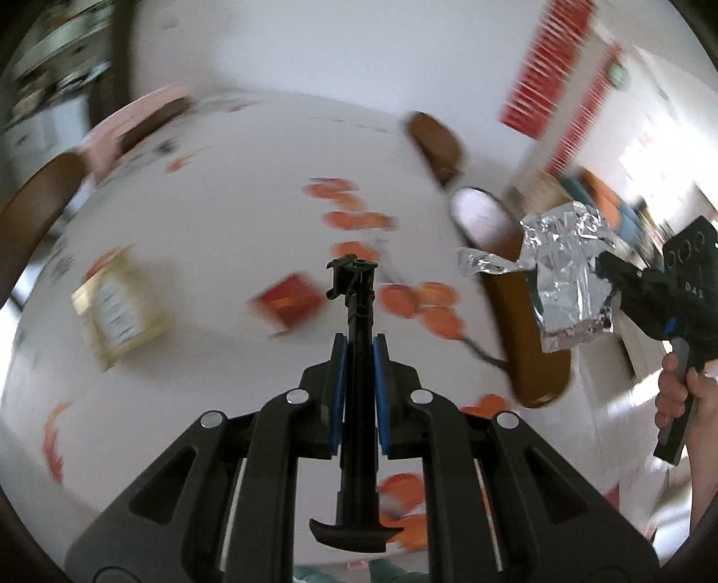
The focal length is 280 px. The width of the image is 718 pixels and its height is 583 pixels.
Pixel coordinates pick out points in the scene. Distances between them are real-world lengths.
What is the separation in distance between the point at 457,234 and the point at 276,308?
1.278 ft

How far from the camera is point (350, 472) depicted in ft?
0.23

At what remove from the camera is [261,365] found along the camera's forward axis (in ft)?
0.88

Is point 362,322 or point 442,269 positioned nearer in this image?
point 362,322

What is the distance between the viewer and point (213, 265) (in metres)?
0.33

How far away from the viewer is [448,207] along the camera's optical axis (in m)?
0.59

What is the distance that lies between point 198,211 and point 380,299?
1.044ft

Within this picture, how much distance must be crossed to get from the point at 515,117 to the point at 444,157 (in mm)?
715

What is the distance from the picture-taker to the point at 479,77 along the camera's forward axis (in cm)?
86.0

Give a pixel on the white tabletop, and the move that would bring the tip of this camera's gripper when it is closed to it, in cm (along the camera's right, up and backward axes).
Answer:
(216,233), offset (-21.1, 10.6, -23.2)

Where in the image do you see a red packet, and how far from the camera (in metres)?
(290, 298), 0.297 metres

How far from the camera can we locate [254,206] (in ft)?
1.38

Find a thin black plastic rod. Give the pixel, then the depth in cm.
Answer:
(357, 314), 13.3 cm

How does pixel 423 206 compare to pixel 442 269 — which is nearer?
pixel 442 269

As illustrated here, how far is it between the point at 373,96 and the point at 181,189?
2.915ft

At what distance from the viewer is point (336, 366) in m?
0.10

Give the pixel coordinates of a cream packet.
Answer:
[119,314]

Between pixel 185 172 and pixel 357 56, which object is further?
pixel 357 56

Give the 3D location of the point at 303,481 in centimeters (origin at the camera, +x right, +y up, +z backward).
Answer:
(-5.3, -18.5, -20.4)

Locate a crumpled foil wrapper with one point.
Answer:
[561,269]

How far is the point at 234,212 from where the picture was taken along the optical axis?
400mm

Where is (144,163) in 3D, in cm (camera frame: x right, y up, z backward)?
(-47.9, 26.4, -43.4)
